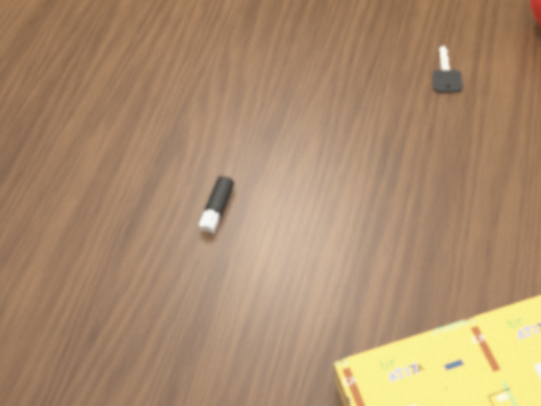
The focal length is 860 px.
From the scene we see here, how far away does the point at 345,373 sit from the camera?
58.0cm

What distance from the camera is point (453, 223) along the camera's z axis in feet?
2.225

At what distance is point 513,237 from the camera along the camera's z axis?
2.189 feet

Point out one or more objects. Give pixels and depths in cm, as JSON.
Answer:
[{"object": "plug", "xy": [216, 203], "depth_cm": 68.9}, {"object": "key", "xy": [447, 77], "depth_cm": 76.7}]

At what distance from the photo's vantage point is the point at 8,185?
73.1 cm

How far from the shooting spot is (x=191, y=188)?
2.350ft
